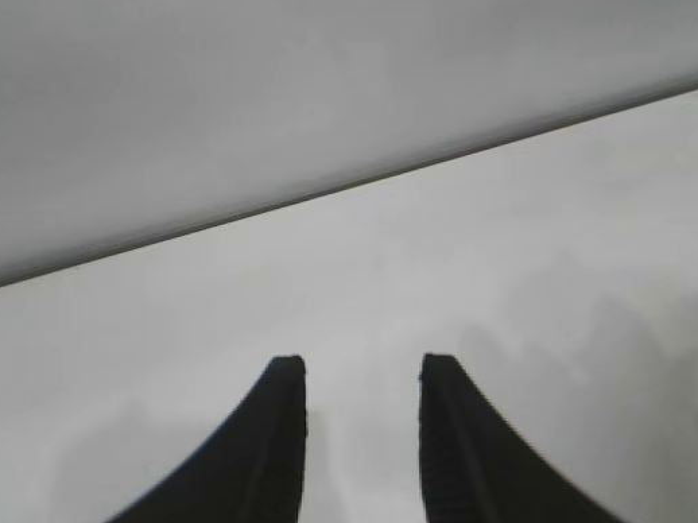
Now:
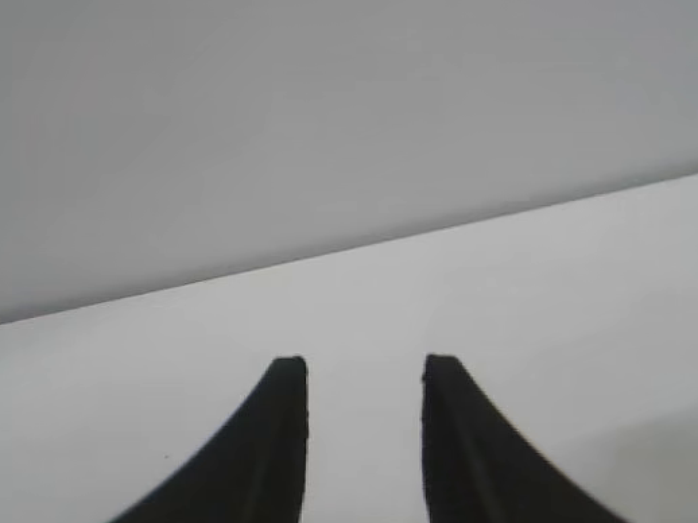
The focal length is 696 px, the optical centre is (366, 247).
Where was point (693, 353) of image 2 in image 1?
[685, 388]
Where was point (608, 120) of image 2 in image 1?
[613, 25]
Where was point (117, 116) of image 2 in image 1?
out of view
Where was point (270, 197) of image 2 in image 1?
[125, 154]
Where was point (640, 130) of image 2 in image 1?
[651, 33]
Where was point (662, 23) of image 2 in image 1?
out of view
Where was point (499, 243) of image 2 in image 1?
[451, 206]
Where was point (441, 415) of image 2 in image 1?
on the gripper
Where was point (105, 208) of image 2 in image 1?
out of view
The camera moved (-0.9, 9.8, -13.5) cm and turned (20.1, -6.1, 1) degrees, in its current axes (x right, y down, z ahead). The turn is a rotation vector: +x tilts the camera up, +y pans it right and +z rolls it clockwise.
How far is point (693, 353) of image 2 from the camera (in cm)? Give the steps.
Same point in image 1: (685, 388)
Lens distortion: small
Corrected for the turn = (685, 388) rotated by (-20.1, 6.1, -1) degrees = (845, 686)
Parallax in y = 686 - 353 = 333 px
Pixels from centre = 686 - 247 = 439 px
Depth = (focal length * move down - pixels from centre * move ahead) / parallax = (696 * 9.8 - 439 * (-13.5)) / 333 = (6820.8 - (-5926.5)) / 333 = 12747.3 / 333 = 38.3 cm
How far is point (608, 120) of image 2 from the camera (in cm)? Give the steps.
Same point in image 1: (613, 25)
Lens distortion: small
Corrected for the turn = (613, 25) rotated by (-20.1, 6.1, -1) degrees = (684, 268)
Parallax in y = 268 - 120 = 148 px
Pixels from centre = 268 - 247 = 21 px
Depth = (focal length * move down - pixels from centre * move ahead) / parallax = (696 * 9.8 - 21 * (-13.5)) / 148 = (6820.8 - (-283.5)) / 148 = 7104.3 / 148 = 48.0 cm
